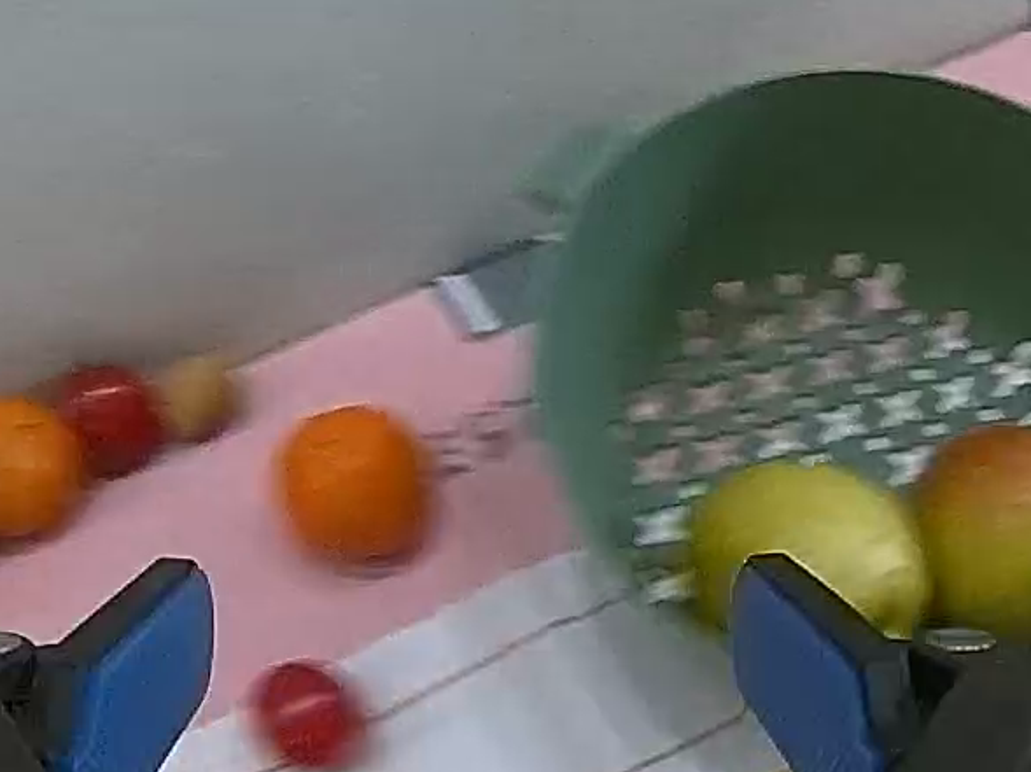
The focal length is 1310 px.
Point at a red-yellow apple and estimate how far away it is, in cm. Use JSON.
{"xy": [1017, 533], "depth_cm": 30.3}
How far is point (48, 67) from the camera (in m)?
0.383
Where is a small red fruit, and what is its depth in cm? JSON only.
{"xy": [307, 713], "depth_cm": 33.2}
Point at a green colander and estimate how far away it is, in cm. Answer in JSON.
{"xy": [884, 191], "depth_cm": 40.9}
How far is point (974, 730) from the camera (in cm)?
8.6
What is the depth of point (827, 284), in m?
0.427
